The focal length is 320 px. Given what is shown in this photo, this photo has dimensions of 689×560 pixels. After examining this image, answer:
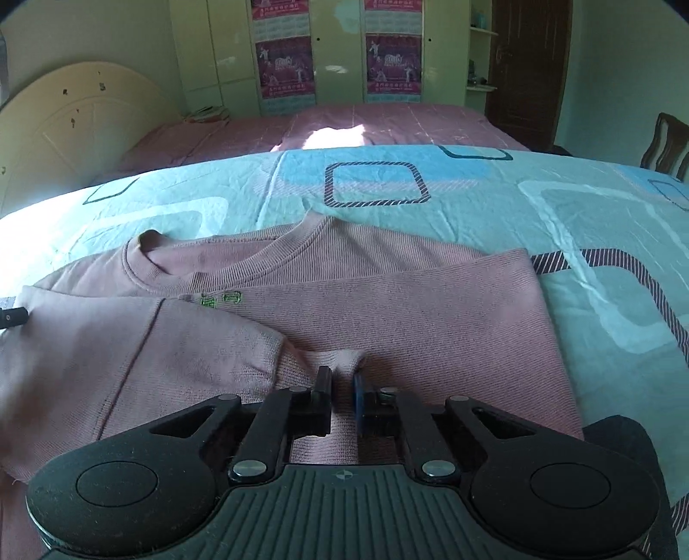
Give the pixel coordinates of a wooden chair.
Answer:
[668, 148]

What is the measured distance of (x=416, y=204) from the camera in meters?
0.29

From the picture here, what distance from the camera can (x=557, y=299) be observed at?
0.20 m

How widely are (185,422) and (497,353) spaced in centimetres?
16.3

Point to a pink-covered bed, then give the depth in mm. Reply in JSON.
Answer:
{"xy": [387, 125], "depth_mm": 1198}

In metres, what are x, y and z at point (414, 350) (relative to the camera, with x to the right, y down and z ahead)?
(0.039, 0.030, 0.177)

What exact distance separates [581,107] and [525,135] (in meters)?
0.70

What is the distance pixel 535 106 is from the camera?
2.24 m

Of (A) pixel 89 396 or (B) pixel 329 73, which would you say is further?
(B) pixel 329 73

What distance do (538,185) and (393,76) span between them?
2.06 metres

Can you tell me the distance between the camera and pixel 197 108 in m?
1.95

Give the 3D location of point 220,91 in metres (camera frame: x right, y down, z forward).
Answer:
(-0.901, -1.508, 1.872)

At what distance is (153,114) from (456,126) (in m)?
1.73

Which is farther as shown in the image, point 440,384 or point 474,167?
point 474,167

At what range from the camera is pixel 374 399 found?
9.8 centimetres

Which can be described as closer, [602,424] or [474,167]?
[602,424]

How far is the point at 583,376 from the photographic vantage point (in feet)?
0.52

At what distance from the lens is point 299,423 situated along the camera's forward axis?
9.2 cm

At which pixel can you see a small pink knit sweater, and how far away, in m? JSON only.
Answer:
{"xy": [387, 310], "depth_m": 0.198}

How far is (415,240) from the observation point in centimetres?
24.8
